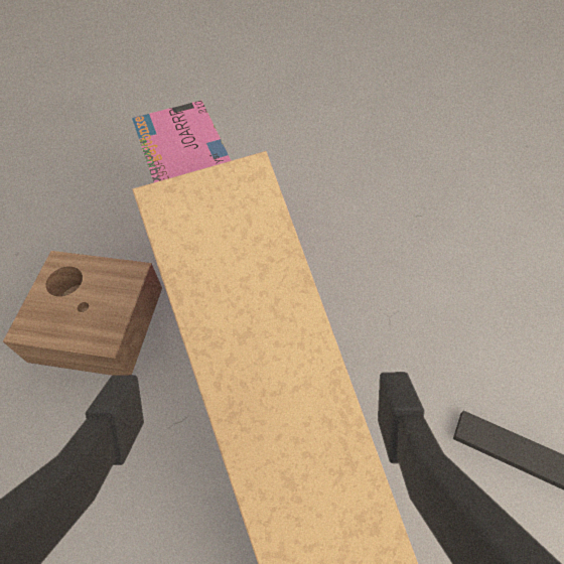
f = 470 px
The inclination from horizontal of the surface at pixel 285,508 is 26°.
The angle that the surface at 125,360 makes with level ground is 90°.
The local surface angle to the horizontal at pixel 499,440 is 0°.
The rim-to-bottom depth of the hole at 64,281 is 0.02 m.
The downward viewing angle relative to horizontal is 57°.
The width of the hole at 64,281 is 0.02 m.
